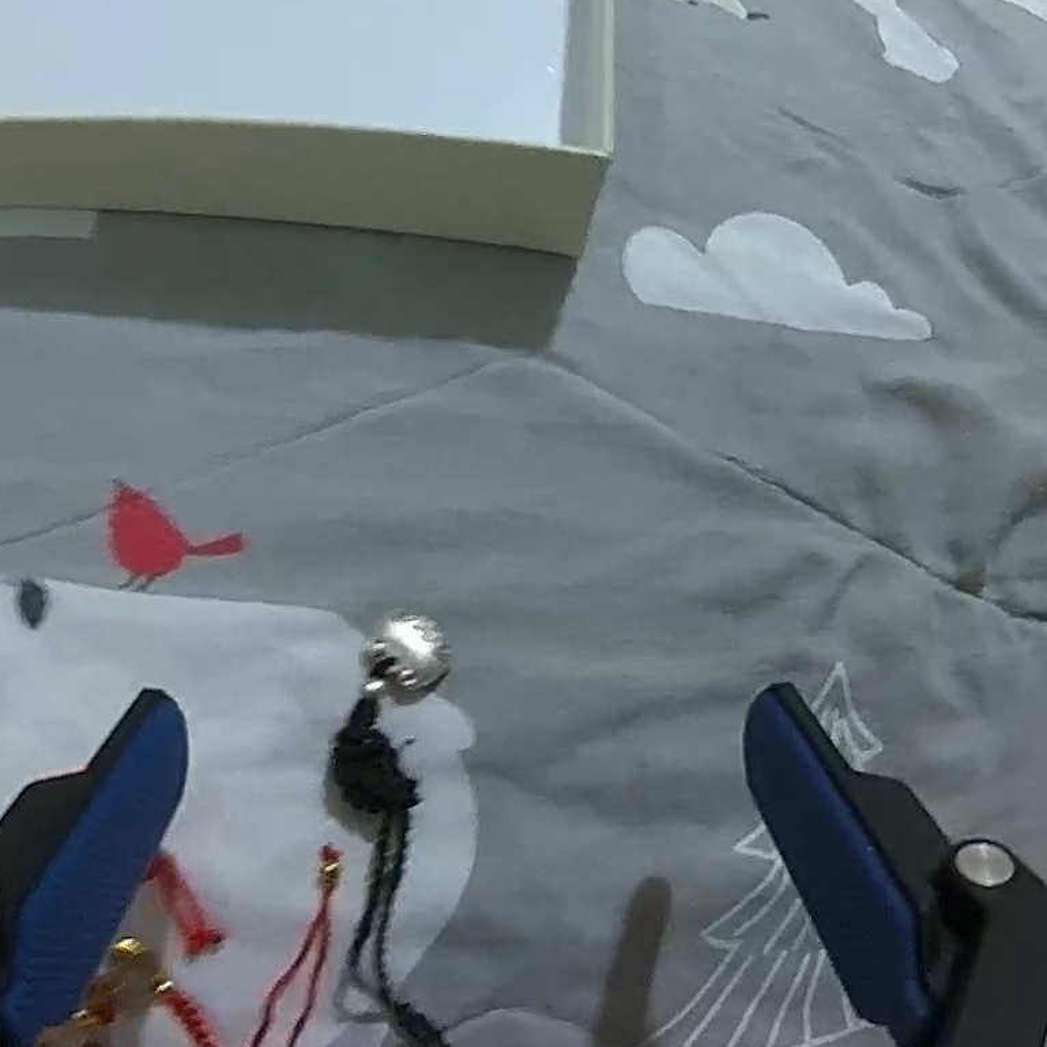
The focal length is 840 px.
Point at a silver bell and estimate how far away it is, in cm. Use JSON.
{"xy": [409, 654], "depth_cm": 15.1}
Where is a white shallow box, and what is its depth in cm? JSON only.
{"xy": [272, 21], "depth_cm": 22.5}
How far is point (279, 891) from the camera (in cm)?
13.2
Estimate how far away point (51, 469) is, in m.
0.162
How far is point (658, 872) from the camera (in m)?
0.137
